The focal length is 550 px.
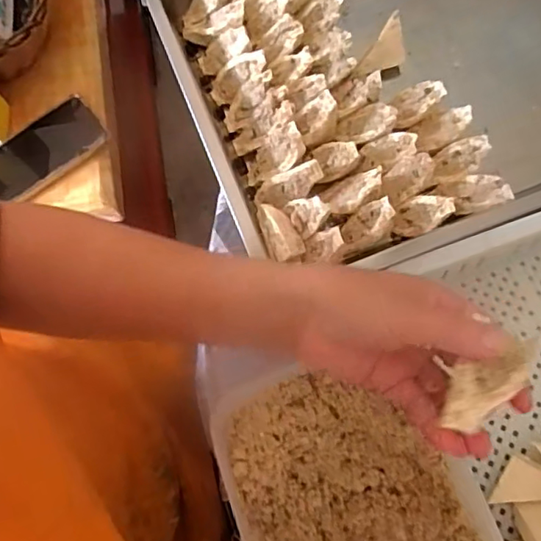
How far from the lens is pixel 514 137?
497 mm

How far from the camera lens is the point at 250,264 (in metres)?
0.325

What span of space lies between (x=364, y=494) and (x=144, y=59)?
119.9 centimetres

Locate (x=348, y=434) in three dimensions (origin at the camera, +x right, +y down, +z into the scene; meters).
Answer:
(0.055, 0.116, 0.390)

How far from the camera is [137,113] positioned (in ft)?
4.299

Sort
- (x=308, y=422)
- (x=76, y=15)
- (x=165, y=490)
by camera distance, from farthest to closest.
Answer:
1. (x=76, y=15)
2. (x=165, y=490)
3. (x=308, y=422)

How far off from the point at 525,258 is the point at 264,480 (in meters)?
0.283

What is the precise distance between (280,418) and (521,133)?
0.342m

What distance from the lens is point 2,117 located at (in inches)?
25.56

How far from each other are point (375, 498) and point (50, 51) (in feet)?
2.189

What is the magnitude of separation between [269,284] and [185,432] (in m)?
0.218

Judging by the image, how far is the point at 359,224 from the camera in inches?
17.65

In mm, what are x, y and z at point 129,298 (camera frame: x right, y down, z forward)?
(-83, 17, 331)

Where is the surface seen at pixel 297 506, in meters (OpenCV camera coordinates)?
(0.019, 0.159, 0.374)

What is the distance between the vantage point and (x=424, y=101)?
464mm

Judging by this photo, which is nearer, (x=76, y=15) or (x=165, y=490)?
(x=165, y=490)

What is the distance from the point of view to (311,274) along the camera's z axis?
313mm

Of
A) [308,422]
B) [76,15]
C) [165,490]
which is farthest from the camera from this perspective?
[76,15]

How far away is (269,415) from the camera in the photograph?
371 millimetres

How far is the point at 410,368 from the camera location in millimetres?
329

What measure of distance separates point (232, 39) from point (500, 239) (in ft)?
0.948
